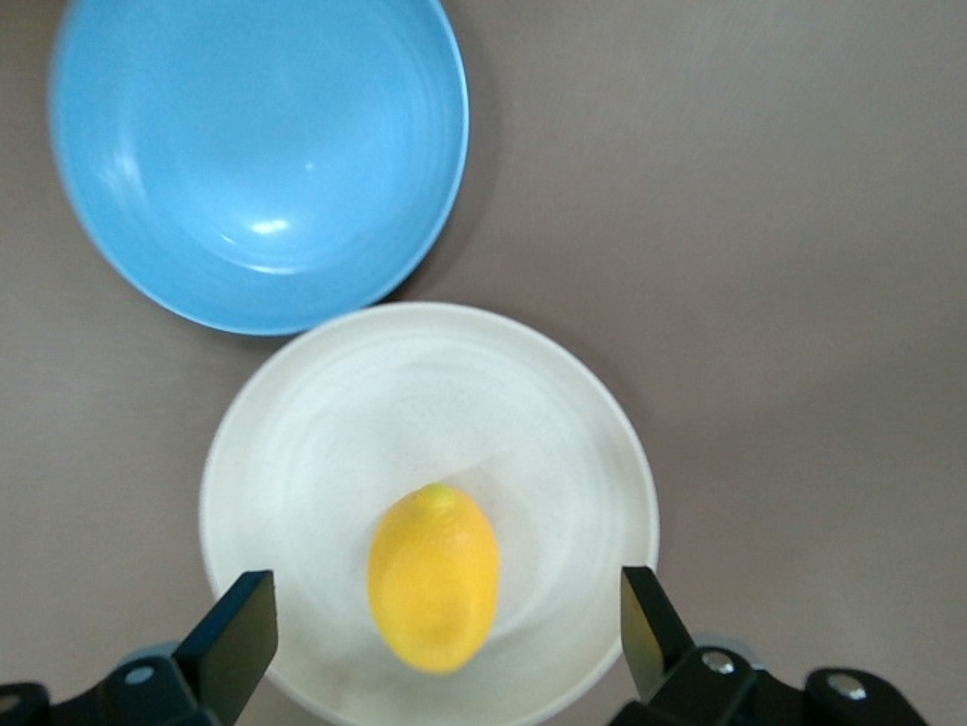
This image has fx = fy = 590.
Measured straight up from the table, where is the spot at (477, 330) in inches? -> 0.9 inches.
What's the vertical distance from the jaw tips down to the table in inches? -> 5.8 inches.
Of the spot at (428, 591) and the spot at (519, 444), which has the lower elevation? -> The spot at (519, 444).
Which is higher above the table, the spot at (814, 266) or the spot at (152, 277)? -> The spot at (152, 277).
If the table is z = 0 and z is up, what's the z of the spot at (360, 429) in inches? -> 0.6 inches.
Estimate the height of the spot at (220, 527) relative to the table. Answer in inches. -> 1.0 inches.
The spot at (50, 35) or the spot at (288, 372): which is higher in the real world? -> The spot at (288, 372).
